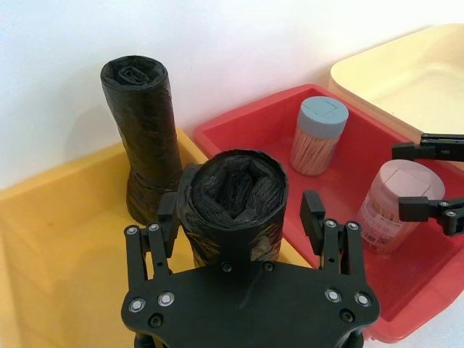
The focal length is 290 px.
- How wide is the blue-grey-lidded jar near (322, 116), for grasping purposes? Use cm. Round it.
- 5 cm
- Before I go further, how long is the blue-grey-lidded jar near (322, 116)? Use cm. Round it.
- 9 cm
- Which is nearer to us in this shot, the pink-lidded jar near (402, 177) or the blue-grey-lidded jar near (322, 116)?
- the pink-lidded jar
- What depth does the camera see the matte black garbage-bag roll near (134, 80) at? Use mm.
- 187 mm
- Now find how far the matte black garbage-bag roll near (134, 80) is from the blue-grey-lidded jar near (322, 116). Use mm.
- 193 mm
